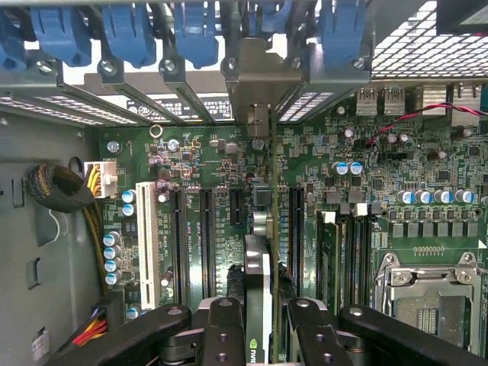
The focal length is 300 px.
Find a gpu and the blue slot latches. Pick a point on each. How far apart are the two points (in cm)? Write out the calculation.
Gpu: pixel (256, 305), depth ~ 13.0 cm
Blue slot latches: pixel (196, 30), depth ~ 8.4 cm
Offset across the image ~ 9.7 cm
Depth offset = 13.0 - 8.4 = 4.6 cm
Total distance = sqrt(offset across the image**2 + depth offset**2) = sqrt(9.7**2 + 4.6**2) = 10.7 cm
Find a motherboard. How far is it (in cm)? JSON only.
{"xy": [321, 191], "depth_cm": 20.9}
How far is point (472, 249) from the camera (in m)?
0.211
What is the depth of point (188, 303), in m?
0.214
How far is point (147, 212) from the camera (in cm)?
20.0
